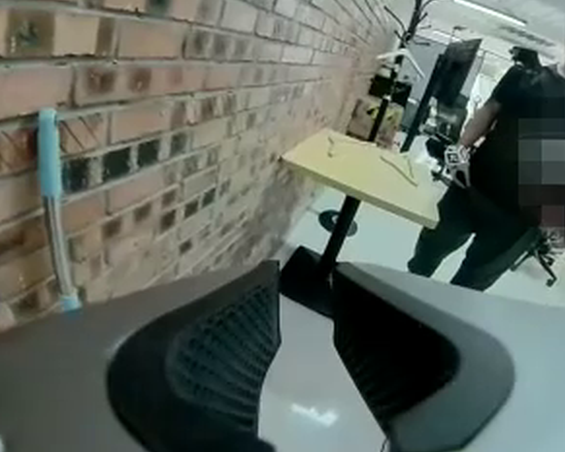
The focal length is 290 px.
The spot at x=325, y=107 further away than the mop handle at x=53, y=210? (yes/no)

yes

